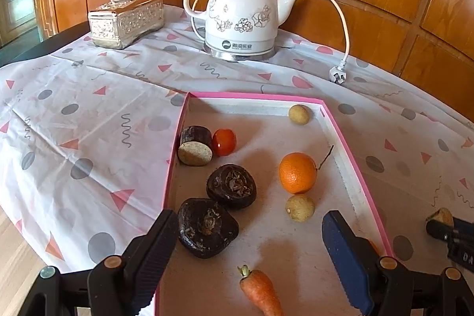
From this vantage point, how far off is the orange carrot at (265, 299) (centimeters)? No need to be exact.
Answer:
about 15 cm
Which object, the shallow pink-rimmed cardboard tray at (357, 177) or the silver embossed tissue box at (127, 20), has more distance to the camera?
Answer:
the silver embossed tissue box
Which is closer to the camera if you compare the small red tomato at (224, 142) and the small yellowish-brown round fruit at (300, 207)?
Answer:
the small yellowish-brown round fruit
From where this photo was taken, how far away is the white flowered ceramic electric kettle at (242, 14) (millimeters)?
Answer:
about 383 mm
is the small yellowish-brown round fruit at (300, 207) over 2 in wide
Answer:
nope
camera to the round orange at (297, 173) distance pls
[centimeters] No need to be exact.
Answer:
about 21 cm
